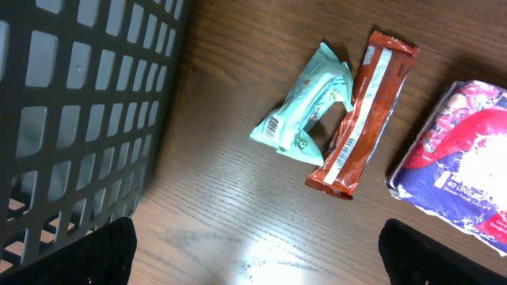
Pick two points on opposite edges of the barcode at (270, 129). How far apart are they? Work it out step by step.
Real span ≈ 2.1 cm
Edges: (269, 137), (274, 118)
Apparent span = √((274 - 269)² + (137 - 118)²) = 20 px
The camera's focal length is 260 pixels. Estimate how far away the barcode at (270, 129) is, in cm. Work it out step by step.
Depth = focal length × real span / apparent span = 260 × 2.1 / 20 = 27.3 cm
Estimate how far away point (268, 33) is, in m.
0.28
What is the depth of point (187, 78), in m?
0.31
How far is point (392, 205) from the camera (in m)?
0.29
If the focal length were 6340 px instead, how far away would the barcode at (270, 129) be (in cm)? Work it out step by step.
Depth = focal length × real span / apparent span = 6340 × 2.1 / 20 = 665.7 cm
